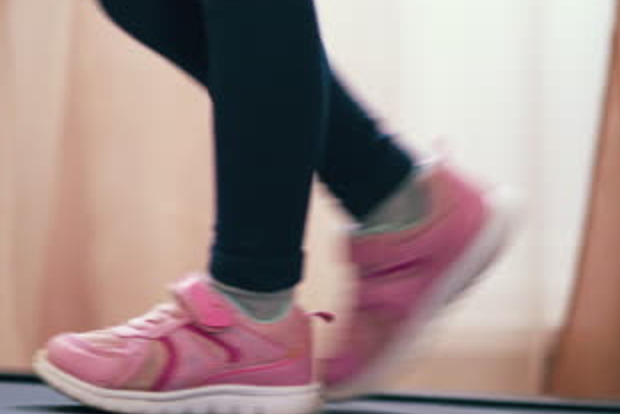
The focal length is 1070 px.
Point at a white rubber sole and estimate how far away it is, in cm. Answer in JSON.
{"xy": [191, 399], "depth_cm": 78.2}
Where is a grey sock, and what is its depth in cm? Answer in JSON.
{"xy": [259, 301], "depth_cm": 78.9}
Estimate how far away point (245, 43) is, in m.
0.723
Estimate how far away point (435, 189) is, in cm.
82.7
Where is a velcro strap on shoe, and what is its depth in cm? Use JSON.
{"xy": [203, 303], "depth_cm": 78.3}
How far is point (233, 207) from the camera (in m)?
0.754
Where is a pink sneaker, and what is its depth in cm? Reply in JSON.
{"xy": [191, 363], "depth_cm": 78.5}
